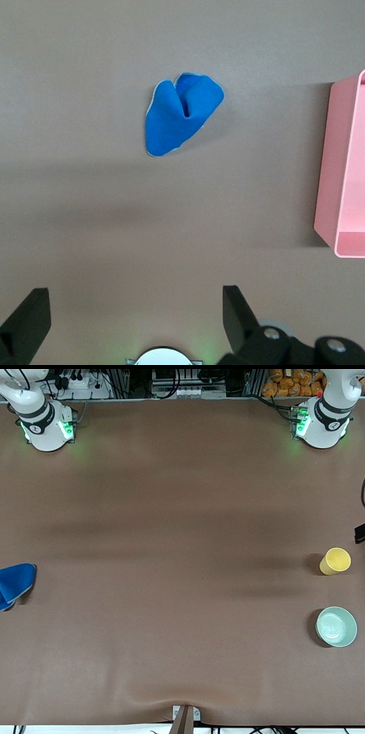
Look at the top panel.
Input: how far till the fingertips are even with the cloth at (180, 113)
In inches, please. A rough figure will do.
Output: ~14 in
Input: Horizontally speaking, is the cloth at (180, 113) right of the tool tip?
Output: yep
